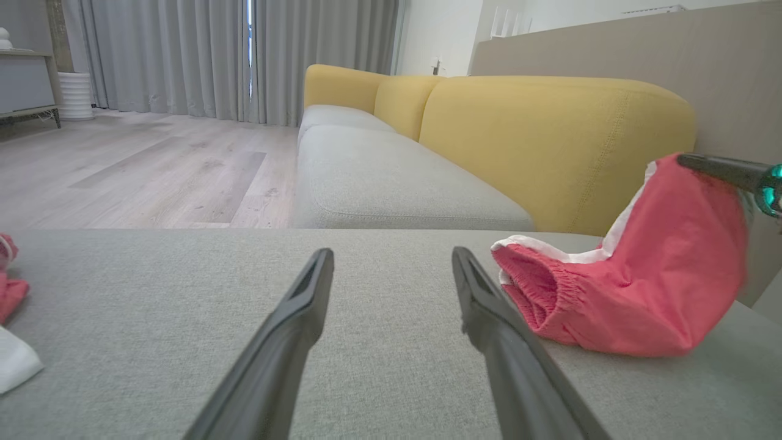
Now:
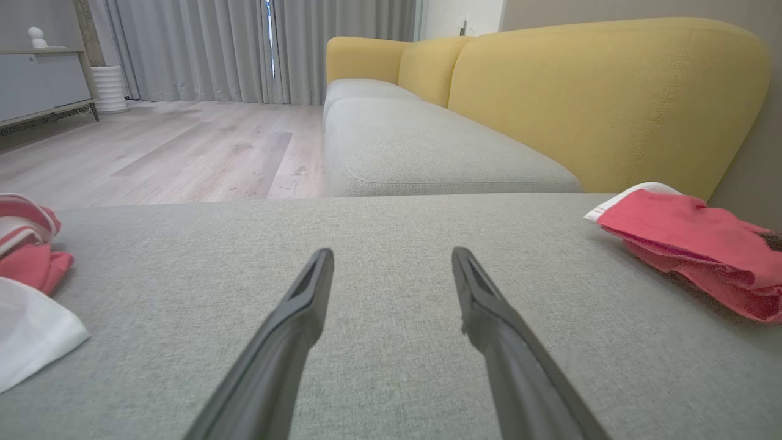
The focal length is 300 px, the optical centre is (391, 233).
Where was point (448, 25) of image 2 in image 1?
[423, 63]
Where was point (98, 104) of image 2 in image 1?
[61, 110]
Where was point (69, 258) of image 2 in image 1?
[25, 286]
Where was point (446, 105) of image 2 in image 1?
[417, 139]
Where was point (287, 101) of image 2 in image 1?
[263, 121]
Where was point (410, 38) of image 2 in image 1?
[388, 71]
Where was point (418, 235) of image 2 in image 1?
[373, 272]
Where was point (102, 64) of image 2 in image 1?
[71, 70]
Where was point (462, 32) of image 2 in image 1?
[435, 71]
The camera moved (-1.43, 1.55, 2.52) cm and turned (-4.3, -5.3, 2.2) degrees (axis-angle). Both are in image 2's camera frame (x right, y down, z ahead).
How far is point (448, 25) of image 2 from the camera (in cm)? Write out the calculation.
Same point in image 1: (423, 63)
Lens distortion: small
Without the rotation = (423, 63) rotated by (4.3, 5.3, -2.2) degrees = (446, 27)
Parallax in x = 446 - 448 = -2 px, too small to triangulate
Depth ≈ 228.1 cm
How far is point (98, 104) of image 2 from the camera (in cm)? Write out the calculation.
Same point in image 1: (61, 110)
Lens distortion: too large to triangulate
Depth ≈ 227.7 cm
